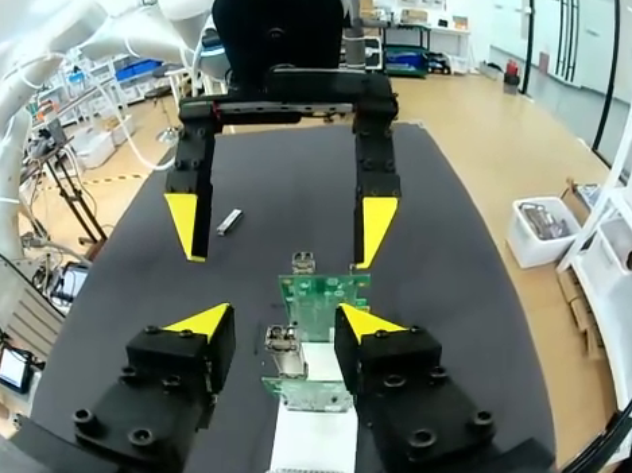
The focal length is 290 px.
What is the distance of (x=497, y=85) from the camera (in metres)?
3.05

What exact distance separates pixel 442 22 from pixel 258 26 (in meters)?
4.62

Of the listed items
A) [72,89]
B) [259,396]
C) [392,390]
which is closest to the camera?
[392,390]

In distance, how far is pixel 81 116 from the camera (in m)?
3.34

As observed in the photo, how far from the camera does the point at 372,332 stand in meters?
0.09

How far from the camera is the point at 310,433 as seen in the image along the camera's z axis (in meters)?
0.23

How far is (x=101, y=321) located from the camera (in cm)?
32.7

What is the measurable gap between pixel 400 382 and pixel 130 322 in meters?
0.39

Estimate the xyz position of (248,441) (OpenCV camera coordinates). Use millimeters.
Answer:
(-63, 212, 229)

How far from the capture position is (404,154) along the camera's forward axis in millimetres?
561

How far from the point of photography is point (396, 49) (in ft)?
10.04

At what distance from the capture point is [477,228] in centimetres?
40.0

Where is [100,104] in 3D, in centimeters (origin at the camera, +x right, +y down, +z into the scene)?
(-307.1, -181.5, 287.1)

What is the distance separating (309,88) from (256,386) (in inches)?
11.26

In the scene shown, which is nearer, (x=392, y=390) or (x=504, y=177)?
(x=392, y=390)

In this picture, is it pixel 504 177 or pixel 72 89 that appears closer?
pixel 504 177

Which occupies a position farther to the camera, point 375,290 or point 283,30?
point 375,290

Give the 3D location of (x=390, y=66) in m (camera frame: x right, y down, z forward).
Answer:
(1.011, -2.182, 3.156)

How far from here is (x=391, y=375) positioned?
7.2cm

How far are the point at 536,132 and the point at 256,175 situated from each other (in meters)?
2.96

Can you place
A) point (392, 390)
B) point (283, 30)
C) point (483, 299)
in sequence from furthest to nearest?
point (483, 299), point (283, 30), point (392, 390)

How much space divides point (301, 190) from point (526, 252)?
48.81 inches

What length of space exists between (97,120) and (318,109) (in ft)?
13.30
